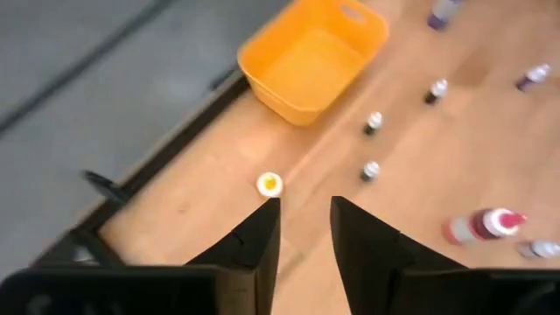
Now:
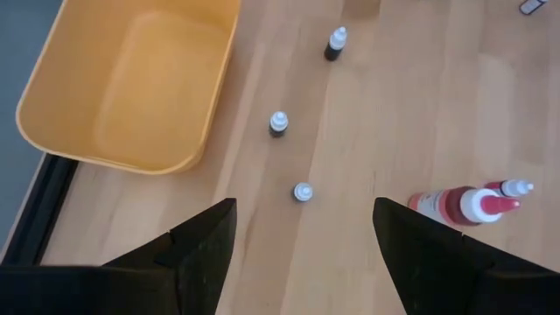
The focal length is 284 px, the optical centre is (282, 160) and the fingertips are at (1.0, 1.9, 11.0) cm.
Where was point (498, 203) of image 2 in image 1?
[511, 218]
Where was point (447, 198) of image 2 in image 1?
[474, 217]
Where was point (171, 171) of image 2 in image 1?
[301, 114]
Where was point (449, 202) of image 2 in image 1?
[475, 220]
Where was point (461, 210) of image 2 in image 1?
[484, 225]
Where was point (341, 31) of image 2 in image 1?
[443, 82]
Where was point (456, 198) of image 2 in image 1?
[482, 216]
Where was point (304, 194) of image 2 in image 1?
[373, 169]
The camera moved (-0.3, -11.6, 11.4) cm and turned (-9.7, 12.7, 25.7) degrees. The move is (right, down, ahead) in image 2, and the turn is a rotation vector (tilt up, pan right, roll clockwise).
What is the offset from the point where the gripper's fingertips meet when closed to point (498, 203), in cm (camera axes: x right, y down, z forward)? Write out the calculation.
Same point in image 1: (511, 218)
Lens distortion: small
With the camera's turn undone = (511, 218) rotated by (9.7, -12.7, -25.7) degrees = (417, 88)
Shift in y = 88 - 203 = -115 px
Pixels from centre = 88 - 160 = -72 px
Depth = (focal length * move down - pixels from centre * move ahead) / shift = (284 * (-11.6) - (-72) * 11.4) / (-115) = (-3294.4 - (-820.8)) / (-115) = -2473.6 / (-115) = 21.5 cm
Right of the camera ~ 16.6 cm
Down from the camera ~ 3.3 cm
Offset = (right, down, depth) - fingertips = (16.6, 3.3, 21.5) - (1.0, 1.9, 11.0) = (15.6, 1.4, 10.5) cm
Between the fingers? no
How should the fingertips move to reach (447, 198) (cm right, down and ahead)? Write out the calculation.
Same point in image 1: (474, 217)
Lens distortion: small
With the camera's turn undone = (474, 217) rotated by (9.7, -12.7, -25.7) degrees = (390, 100)
Shift in y = 100 - 198 = -98 px
Pixels from centre = 100 - 160 = -60 px
Depth = (focal length * move down - pixels from centre * move ahead) / shift = (284 * (-11.6) - (-60) * 11.4) / (-98) = (-3294.4 - (-684)) / (-98) = -2610.4 / (-98) = 26.6 cm
Right of the camera ~ 15.6 cm
Down from the camera ~ 3.5 cm
Offset = (right, down, depth) - fingertips = (15.6, 3.5, 26.6) - (1.0, 1.9, 11.0) = (14.6, 1.6, 15.6) cm
Between the fingers? no
